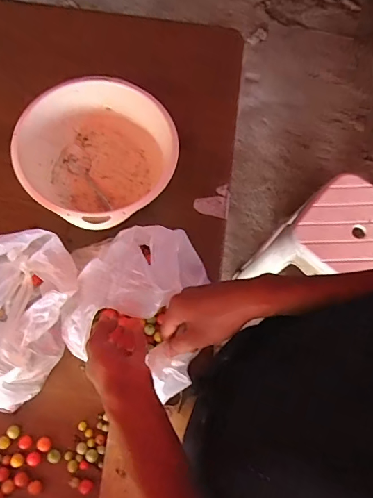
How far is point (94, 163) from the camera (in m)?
0.615
